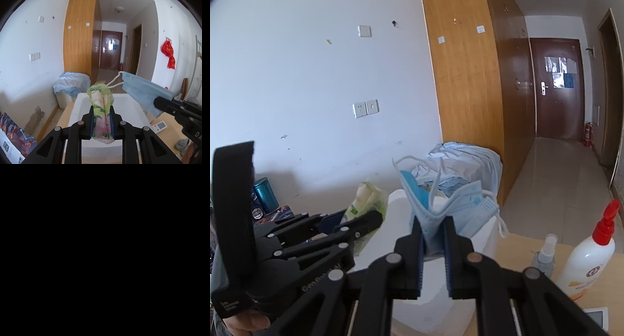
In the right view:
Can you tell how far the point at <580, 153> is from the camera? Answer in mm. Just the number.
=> 2259
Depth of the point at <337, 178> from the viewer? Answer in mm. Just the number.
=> 1019
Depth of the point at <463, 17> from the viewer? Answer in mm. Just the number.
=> 1123
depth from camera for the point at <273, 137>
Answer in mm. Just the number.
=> 709
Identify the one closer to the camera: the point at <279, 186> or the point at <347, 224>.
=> point at <347, 224>
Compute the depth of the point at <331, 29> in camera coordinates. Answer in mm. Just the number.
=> 792
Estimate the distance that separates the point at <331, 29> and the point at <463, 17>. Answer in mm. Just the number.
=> 996
